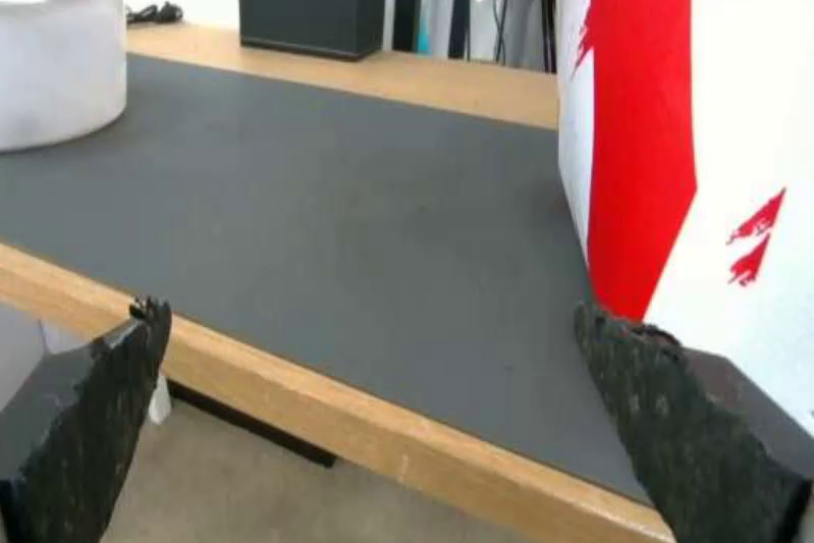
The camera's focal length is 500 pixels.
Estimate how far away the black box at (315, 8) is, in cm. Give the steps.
Physical size ≈ 22.6 cm
Edges: (240, 4), (383, 12)
Apparent size = √((383 − 240)² + (12 − 4)²) = 143 px
Distance from the camera = focal length × physical size ÷ apparent size = 500 × 22.6 ÷ 143 = 79.0 cm
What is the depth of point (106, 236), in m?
0.35
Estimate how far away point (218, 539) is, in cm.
115.2
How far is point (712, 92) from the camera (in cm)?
17.3
